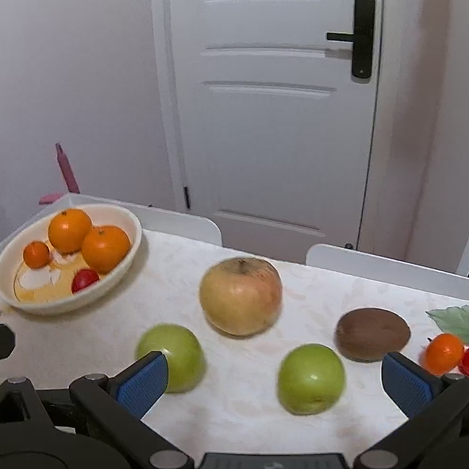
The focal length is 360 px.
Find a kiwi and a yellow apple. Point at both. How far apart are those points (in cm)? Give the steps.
Kiwi: pixel (372, 335), depth ≈ 28.8 cm
Yellow apple: pixel (241, 295), depth ≈ 29.4 cm
Offset across the image ≈ 11.4 cm
Depth offset = 29.4 − 28.8 = 0.6 cm
Distance = √(offset across the image² + depth offset²) = √(11.4² + 0.6²) = 11.4 cm
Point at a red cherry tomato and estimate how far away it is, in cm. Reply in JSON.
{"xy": [85, 280], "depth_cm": 34.5}
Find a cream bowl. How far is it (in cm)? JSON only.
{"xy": [124, 269], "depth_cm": 36.2}
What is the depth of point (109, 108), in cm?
104.6
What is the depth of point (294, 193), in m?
1.363
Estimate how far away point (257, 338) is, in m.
0.327
